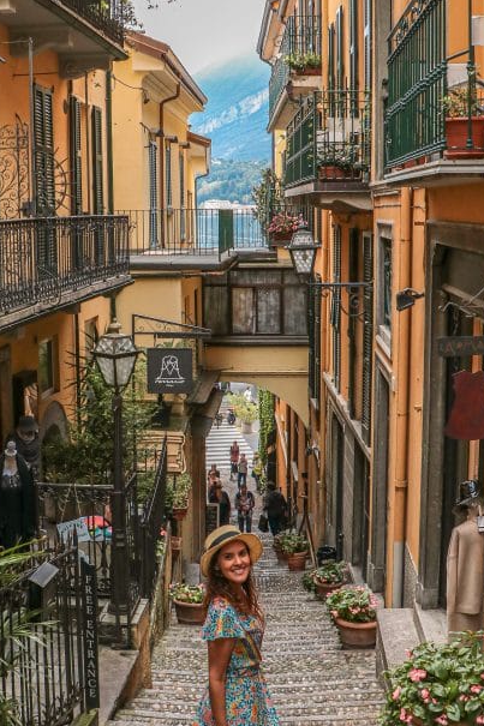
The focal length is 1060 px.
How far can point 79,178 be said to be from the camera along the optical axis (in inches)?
734

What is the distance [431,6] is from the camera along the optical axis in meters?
6.90

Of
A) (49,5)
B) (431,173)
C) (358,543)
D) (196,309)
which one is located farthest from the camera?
(196,309)

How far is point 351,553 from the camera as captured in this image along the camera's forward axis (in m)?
16.8

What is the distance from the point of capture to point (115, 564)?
9641 mm

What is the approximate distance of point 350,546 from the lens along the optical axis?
16.8 metres

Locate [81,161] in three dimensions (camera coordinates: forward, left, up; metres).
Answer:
(18.92, 2.91, 3.65)

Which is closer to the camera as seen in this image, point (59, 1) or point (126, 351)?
point (126, 351)

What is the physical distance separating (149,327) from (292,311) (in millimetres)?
5130

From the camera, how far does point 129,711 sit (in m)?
8.55

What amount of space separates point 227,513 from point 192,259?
8353mm

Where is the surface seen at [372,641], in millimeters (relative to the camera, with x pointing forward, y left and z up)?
(12020, -1461, -3123)

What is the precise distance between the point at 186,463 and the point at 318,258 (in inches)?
212

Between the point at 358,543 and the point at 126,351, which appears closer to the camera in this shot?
the point at 126,351

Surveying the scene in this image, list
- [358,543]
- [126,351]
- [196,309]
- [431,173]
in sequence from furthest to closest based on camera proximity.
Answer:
[196,309], [358,543], [126,351], [431,173]

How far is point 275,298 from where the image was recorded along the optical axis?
2621 cm

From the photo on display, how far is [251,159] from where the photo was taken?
260ft

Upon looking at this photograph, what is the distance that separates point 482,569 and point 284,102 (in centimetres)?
1849

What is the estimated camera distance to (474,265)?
311 inches

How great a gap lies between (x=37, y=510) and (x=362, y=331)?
6053 millimetres

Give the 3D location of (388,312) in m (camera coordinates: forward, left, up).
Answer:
(12.75, -1.75, 0.61)

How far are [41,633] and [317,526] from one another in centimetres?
1682
